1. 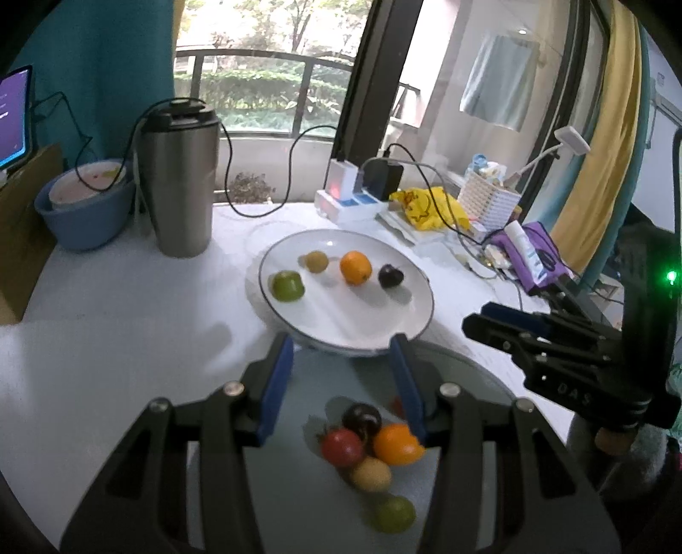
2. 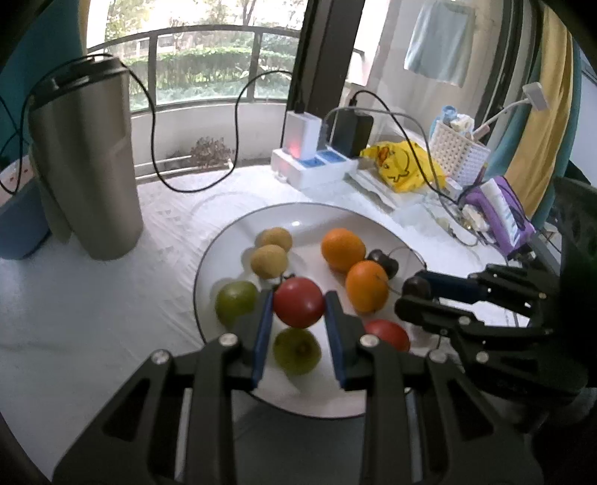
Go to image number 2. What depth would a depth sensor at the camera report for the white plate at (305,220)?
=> 8.1 inches.
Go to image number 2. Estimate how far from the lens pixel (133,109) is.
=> 44.3 inches, roughly.
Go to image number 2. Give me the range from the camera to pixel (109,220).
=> Roughly 5.4 inches from the viewpoint.
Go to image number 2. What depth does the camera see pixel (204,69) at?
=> It's about 48.1 inches away.
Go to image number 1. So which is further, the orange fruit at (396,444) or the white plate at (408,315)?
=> I'd go with the white plate.
